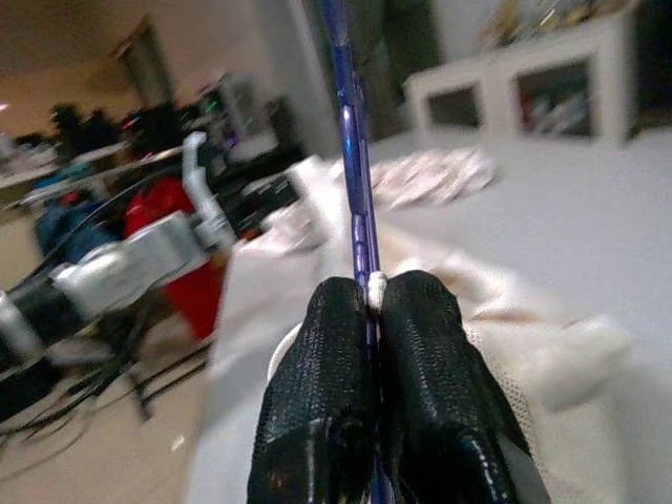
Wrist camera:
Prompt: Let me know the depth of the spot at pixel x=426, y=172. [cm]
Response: Approx. 79.0 cm.

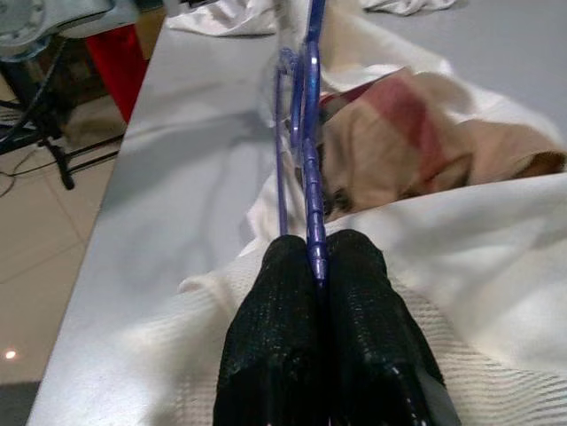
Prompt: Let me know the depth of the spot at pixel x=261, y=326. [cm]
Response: Approx. 6.2 cm.

